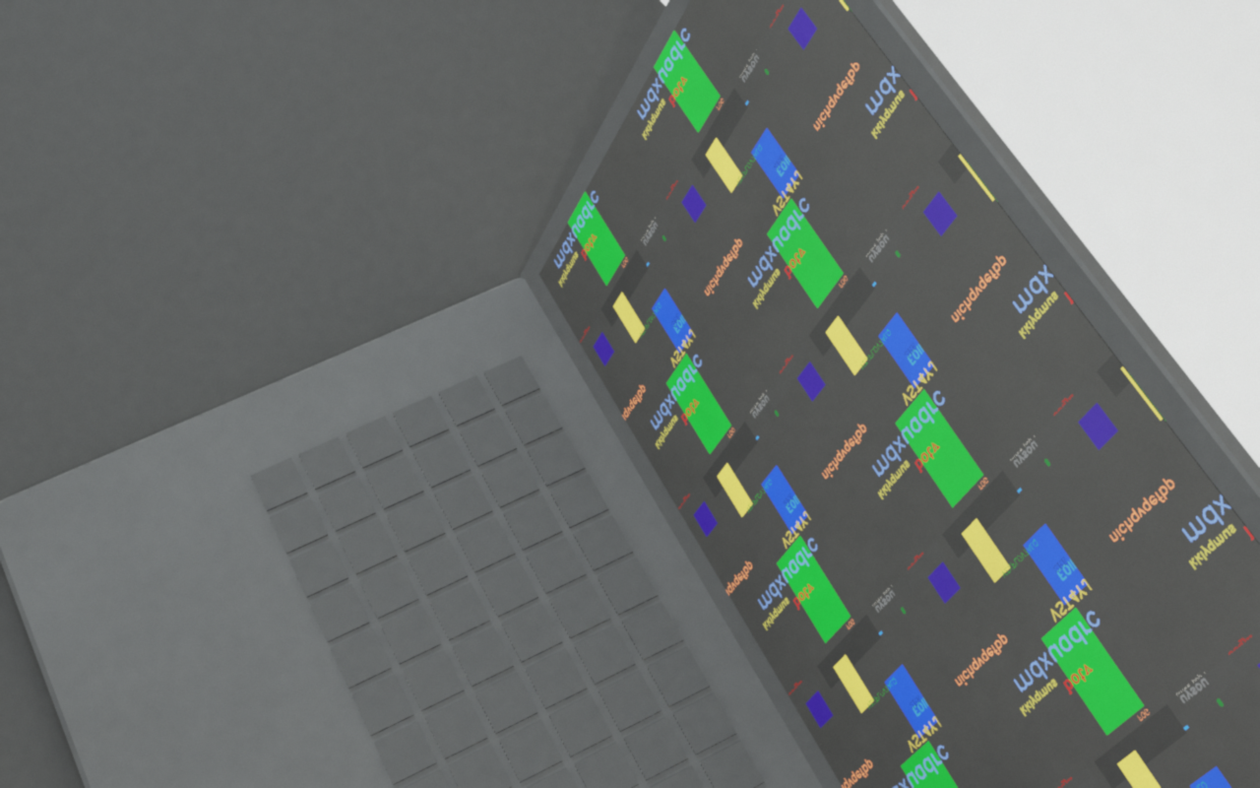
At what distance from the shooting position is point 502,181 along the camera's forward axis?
70.2 cm

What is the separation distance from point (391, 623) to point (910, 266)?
0.23m

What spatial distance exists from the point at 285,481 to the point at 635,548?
0.430 ft

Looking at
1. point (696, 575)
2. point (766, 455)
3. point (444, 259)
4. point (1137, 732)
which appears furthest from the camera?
point (444, 259)

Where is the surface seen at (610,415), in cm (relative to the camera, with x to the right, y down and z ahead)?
(-0.7, 0.8, 63.2)

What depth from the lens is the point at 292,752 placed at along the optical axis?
0.57 m

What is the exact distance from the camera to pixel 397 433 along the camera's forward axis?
630mm

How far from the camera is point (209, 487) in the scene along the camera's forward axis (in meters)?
0.62

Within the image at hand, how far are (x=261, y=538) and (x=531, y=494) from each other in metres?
0.10

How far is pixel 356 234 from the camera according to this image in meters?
0.69

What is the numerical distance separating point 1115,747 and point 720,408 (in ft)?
0.59

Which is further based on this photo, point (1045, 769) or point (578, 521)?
point (578, 521)

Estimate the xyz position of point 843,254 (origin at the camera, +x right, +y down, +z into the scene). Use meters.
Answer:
(0.066, -0.043, 0.522)

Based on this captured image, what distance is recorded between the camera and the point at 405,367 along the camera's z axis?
644 millimetres

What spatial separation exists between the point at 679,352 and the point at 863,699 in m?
0.14

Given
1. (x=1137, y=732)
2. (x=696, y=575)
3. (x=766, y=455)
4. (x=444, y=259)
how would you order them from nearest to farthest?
(x=1137, y=732), (x=766, y=455), (x=696, y=575), (x=444, y=259)

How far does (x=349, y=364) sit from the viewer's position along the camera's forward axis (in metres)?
0.65

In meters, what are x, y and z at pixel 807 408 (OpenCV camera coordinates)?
(0.058, 0.005, 0.545)

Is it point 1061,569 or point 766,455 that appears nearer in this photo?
point 1061,569

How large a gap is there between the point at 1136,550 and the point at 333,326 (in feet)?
1.11

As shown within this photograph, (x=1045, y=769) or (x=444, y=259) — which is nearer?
(x=1045, y=769)

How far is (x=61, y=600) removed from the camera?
0.60m

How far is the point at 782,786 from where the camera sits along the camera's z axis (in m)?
0.57
